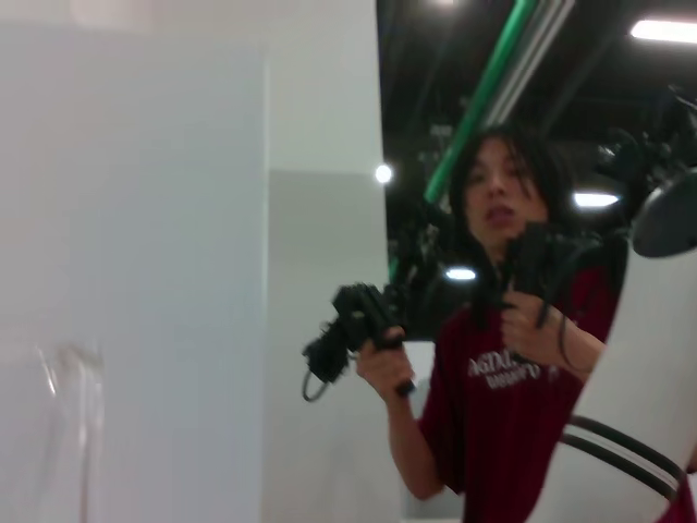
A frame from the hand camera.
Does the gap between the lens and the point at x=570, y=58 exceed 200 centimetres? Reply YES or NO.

YES.

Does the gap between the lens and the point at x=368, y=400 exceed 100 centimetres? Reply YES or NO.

YES.

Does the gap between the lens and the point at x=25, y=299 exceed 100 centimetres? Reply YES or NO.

NO.

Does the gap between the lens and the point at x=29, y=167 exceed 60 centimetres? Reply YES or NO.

YES.

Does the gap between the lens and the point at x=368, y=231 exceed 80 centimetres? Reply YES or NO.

YES.

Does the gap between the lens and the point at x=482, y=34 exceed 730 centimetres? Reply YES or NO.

NO.

